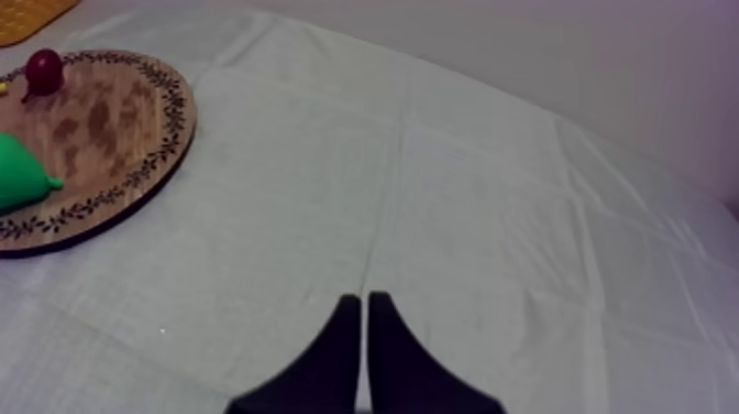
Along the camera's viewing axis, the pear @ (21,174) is 256 mm out.
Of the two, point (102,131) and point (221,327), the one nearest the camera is point (221,327).
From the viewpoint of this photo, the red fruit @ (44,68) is 347 mm away.
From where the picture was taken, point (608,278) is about 390 mm away.
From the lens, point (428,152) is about 454 mm away.
